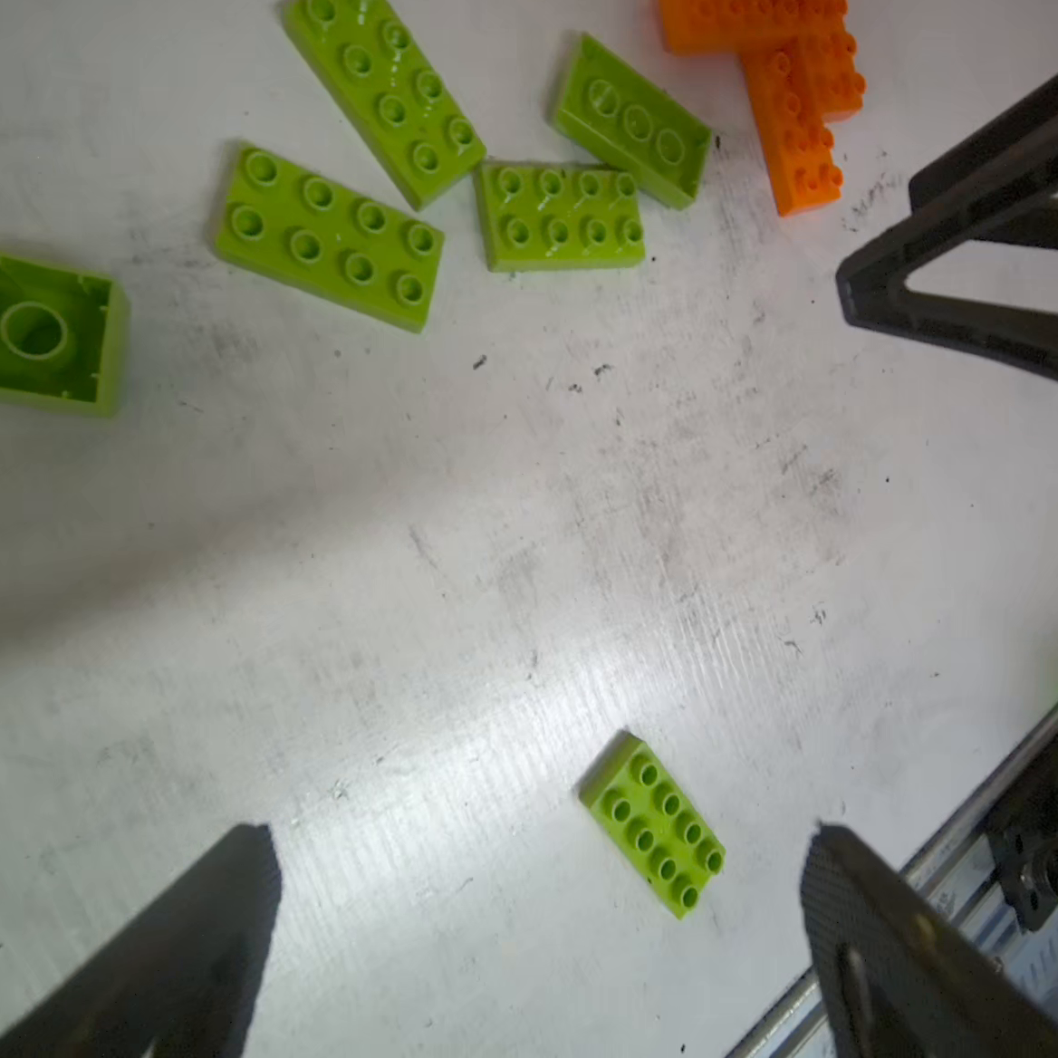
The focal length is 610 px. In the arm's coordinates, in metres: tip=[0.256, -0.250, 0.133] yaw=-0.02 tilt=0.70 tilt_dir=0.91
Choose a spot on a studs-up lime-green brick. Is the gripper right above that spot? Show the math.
Studs-up lime-green brick: at (349, 33)
Where the gripper would land: (381, 704)
Gap right in the picture ≈ -0.016 m
Gap up in the picture ≈ 0.199 m
Picture right, in the arm's axes = (cos(yaw), sin(yaw)) = (cos(-0.02), sin(-0.02)) = (1.000, -0.020)
Picture up, in the arm's axes = (-sin(yaw), cos(yaw)) = (0.020, 1.000)
Move = gap right * picture right + gap up * picture up = -0.016 * (1.000, -0.020) + 0.199 * (0.020, 1.000) = (-0.012, 0.199) m
Target = tip + move = (0.256, -0.250) + (-0.012, 0.199) = (0.244, -0.051) m
Distance to move = sqrt((-0.012)^2 + 0.199^2) = 0.199 m
Lined up (within 0.02 m)? 0.199 >= 0.02, so no
